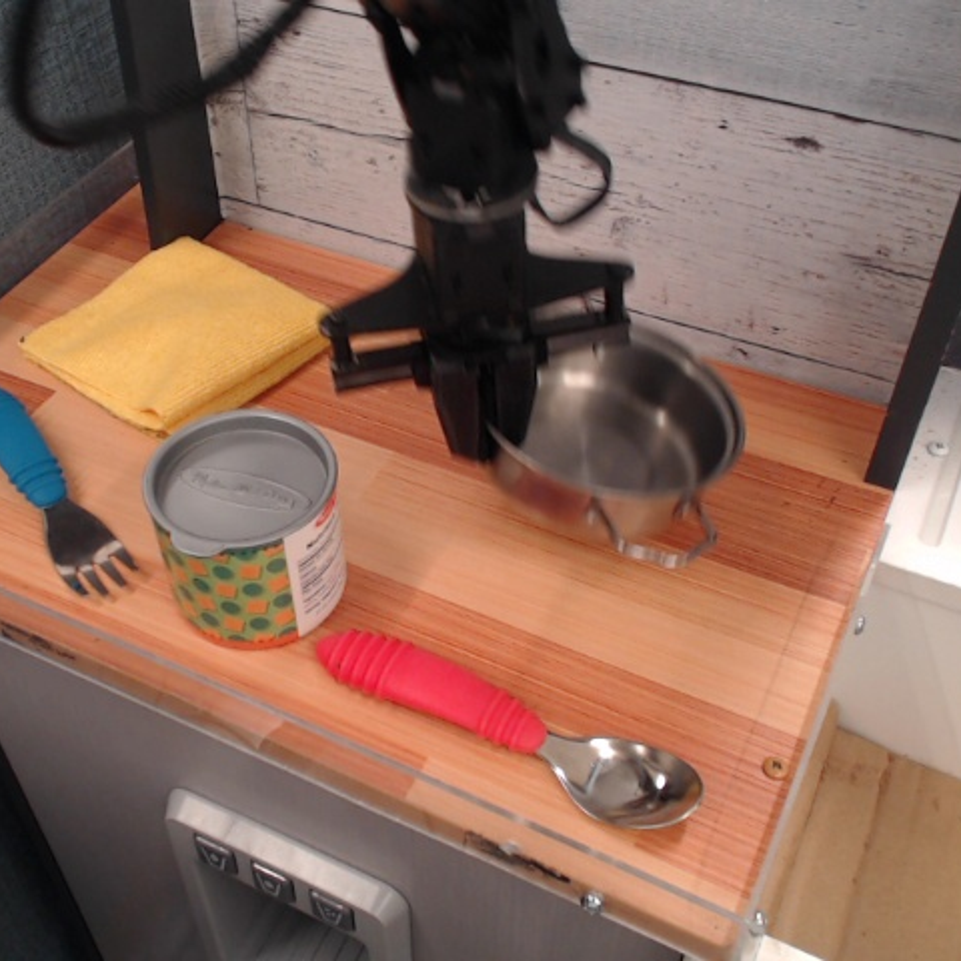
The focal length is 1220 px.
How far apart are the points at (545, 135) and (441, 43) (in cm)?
4.0
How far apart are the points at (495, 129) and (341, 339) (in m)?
0.091
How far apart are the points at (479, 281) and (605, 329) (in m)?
0.055
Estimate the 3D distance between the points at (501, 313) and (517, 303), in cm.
0.6
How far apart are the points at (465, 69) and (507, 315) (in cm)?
8.1
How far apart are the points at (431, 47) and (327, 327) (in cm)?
9.1
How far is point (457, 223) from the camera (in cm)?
35.2
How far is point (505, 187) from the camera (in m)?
0.351
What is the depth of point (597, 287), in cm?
39.1
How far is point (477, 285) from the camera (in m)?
0.377
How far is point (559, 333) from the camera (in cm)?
40.6
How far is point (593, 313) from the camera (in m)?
0.411
